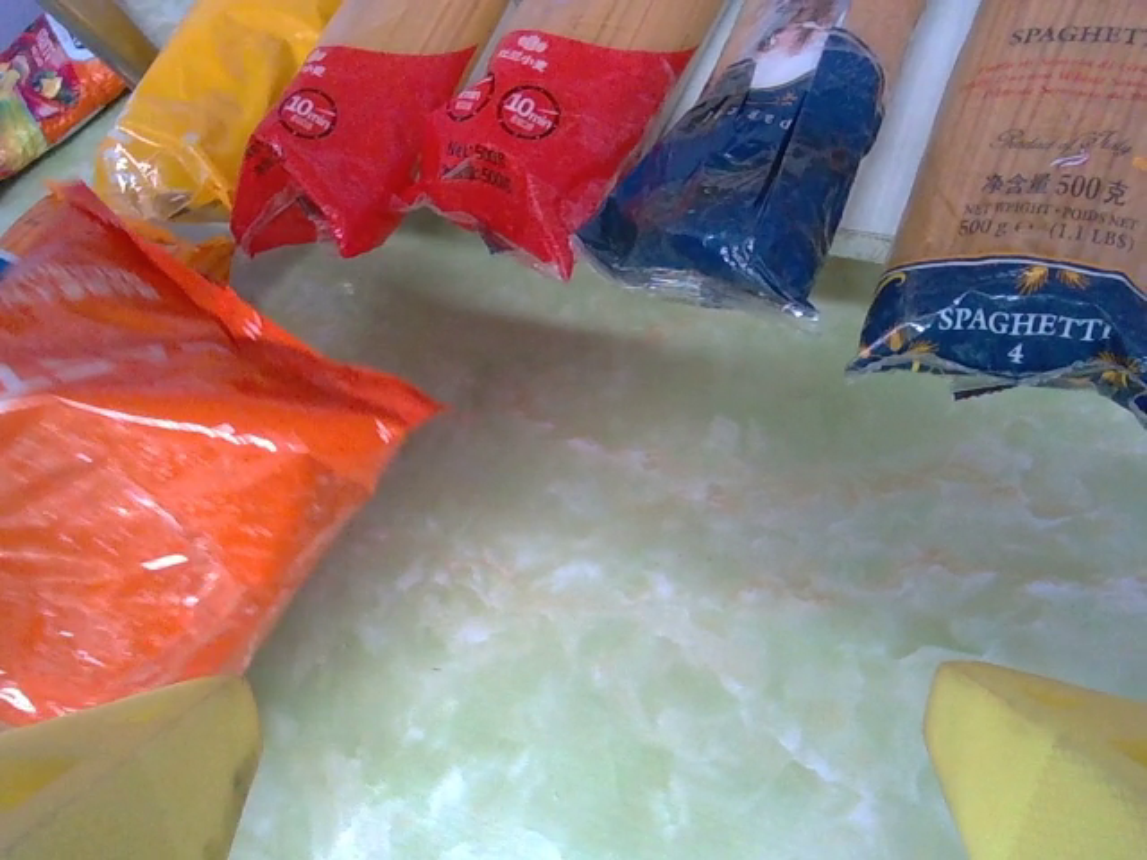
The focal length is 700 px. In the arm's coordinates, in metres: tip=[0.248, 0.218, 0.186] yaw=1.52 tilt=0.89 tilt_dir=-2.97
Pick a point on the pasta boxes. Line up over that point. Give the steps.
Pasta boxes: at (540, 146)
Going straight down, the gripper lands at: (724, 730)
Error right in the picture ≈ -0.031 m
Error up in the picture ≈ 0.177 m
Picture right, in the arm's axes = (cos(yaw), sin(yaw)) = (cos(1.52), sin(1.52)) = (0.051, 0.999)
Picture up, in the arm's axes = (-sin(yaw), cos(yaw)) = (-0.999, 0.051)
Move = error right × picture right + error up × picture up = -0.031 × (0.051, 0.999) + 0.177 × (-0.999, 0.051) = (-0.178, -0.022) m
Goal = tip + move = (0.248, 0.218) + (-0.178, -0.022) = (0.070, 0.196) m
Distance to move = √((-0.178)² + (-0.022)²) = 0.179 m
Lined up to begin with (within 0.02 m)? 0.179 ≥ 0.02, so no
